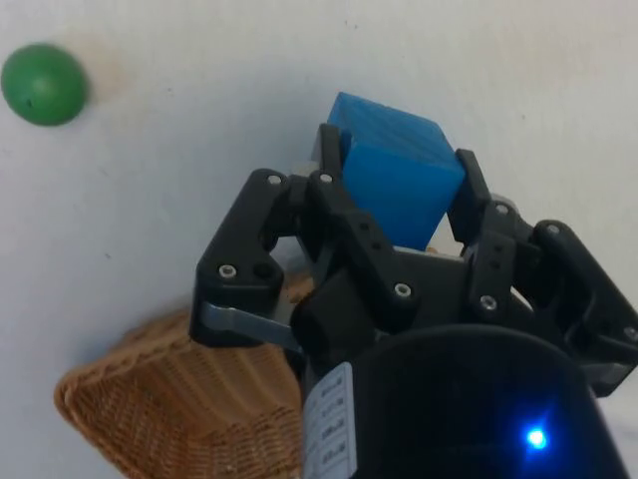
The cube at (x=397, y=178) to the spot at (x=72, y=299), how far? Approximately 33.5 centimeters
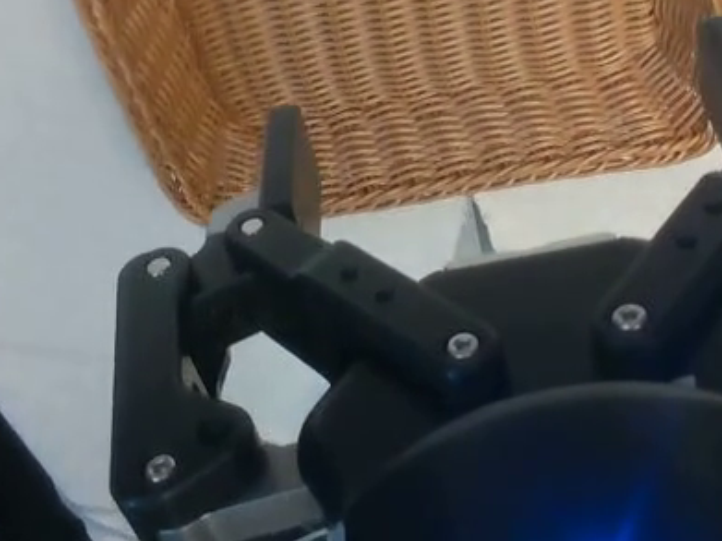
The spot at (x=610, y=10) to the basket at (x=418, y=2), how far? Approximately 9.8 centimeters
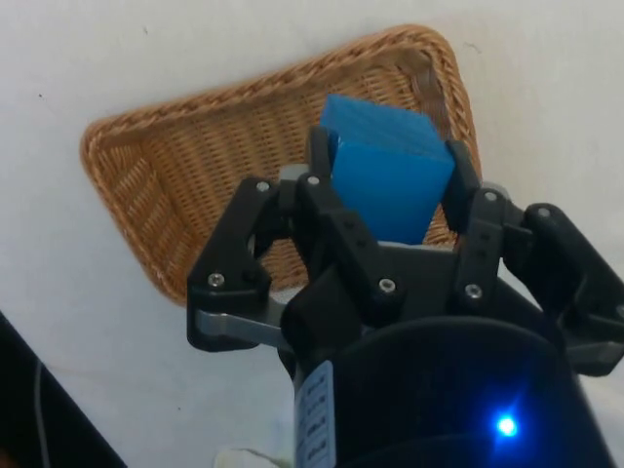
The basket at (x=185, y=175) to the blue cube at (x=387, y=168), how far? Approximately 35.6 centimeters
